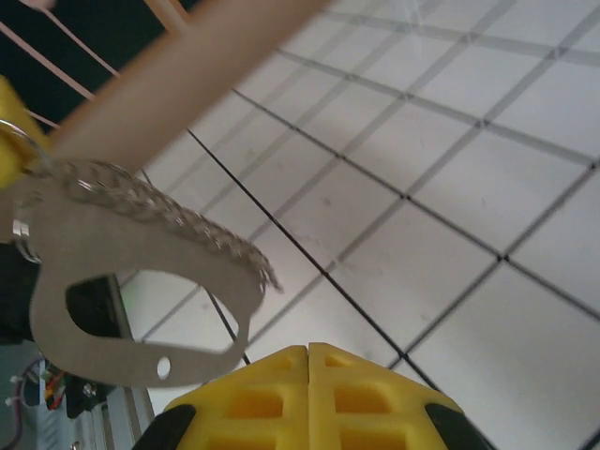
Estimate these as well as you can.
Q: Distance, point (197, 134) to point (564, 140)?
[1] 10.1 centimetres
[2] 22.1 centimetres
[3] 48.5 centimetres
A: 3
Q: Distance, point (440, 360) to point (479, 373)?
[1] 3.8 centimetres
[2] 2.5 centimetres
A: 2
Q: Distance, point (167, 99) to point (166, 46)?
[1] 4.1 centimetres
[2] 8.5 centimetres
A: 2
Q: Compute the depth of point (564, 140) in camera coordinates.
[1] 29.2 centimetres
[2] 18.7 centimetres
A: 1
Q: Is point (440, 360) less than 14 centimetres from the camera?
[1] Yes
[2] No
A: 2
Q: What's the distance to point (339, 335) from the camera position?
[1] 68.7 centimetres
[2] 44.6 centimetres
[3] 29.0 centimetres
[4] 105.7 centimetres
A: 3
